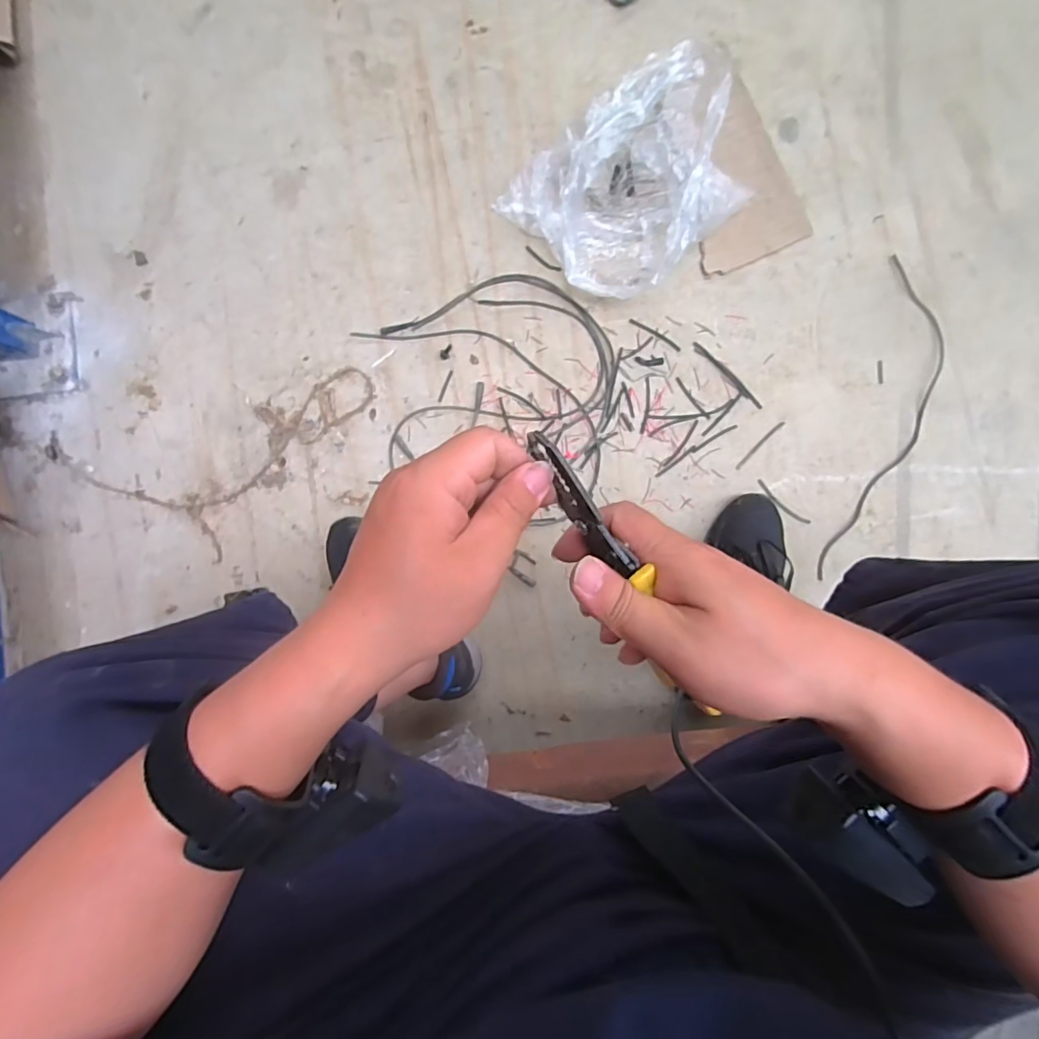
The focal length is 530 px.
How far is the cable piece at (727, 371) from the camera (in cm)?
74.9
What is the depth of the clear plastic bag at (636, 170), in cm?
69.1
